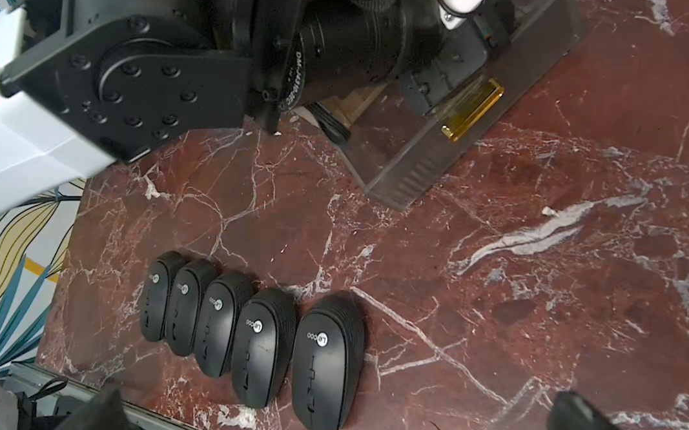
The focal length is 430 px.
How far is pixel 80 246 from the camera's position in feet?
2.343

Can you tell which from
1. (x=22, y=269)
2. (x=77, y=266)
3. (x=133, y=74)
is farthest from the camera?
(x=22, y=269)

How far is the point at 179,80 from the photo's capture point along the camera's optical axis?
0.543 feet

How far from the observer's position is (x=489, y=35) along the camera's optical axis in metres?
0.240

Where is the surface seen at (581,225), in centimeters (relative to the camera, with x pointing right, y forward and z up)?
(15.9, 30.0, -0.5)

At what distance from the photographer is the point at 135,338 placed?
0.561m

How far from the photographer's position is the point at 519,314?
12.25 inches

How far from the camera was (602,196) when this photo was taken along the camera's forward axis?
29.6cm

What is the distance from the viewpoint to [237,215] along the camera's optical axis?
0.504 m

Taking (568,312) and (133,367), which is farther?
(133,367)

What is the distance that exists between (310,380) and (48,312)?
0.658 metres

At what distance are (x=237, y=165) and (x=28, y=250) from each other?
50.0 centimetres

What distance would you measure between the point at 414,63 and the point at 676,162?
0.177 m

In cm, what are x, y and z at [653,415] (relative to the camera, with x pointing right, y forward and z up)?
(17.2, 26.1, -10.2)

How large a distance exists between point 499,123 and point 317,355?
0.228m

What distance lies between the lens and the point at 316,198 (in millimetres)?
442

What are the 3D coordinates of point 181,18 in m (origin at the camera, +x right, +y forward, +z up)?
(-0.061, 0.156, 0.070)

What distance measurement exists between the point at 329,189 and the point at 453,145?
0.465ft

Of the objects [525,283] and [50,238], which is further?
[50,238]

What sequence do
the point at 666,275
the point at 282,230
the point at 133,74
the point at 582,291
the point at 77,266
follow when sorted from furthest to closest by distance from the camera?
the point at 77,266 > the point at 282,230 > the point at 582,291 > the point at 666,275 > the point at 133,74

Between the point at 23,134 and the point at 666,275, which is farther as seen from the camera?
the point at 666,275

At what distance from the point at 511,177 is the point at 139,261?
495mm

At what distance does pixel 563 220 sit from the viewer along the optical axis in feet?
1.007
